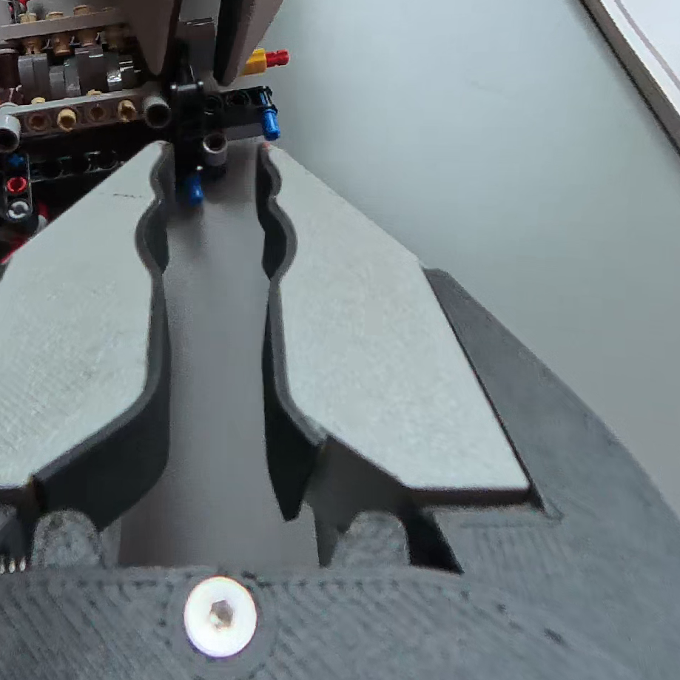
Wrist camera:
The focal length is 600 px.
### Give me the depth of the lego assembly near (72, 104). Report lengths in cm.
13.8 centimeters

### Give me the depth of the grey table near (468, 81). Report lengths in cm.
20.2 centimeters

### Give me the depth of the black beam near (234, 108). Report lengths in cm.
15.6 centimeters

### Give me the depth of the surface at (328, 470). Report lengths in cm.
7.5 centimeters

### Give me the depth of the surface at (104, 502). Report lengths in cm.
7.2 centimeters

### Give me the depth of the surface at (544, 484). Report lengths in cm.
7.5 centimeters

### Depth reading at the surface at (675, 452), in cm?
18.2 centimeters

